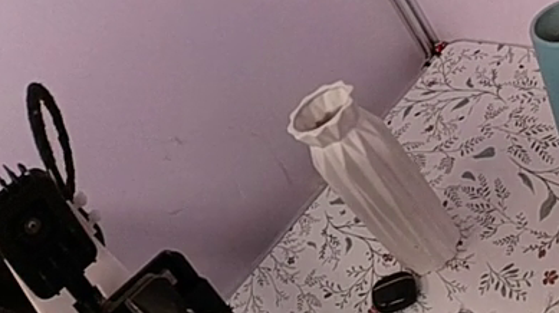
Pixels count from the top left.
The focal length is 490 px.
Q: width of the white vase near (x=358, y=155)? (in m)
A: Best guess: 0.075 m.
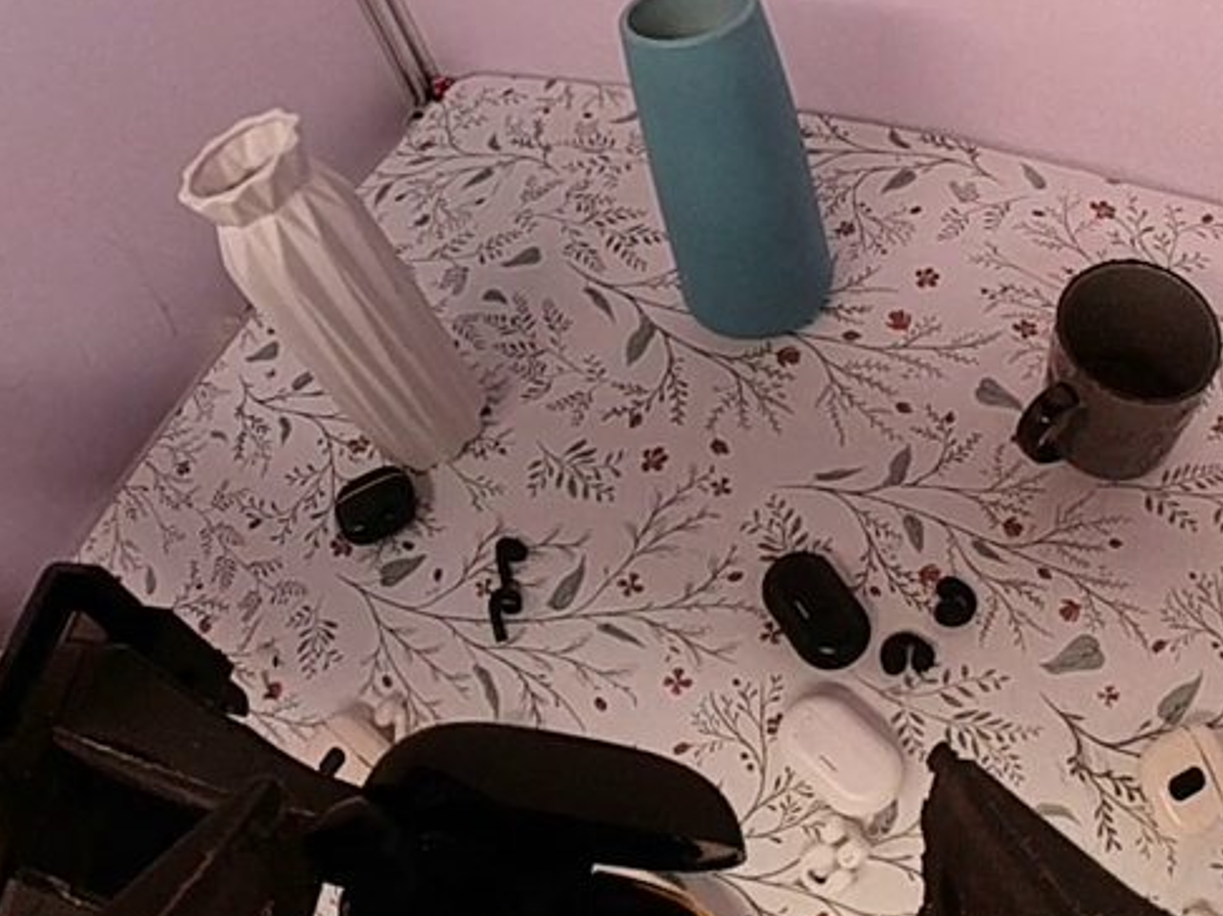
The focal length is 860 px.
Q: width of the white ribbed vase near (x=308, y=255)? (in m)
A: Best guess: 0.075 m.
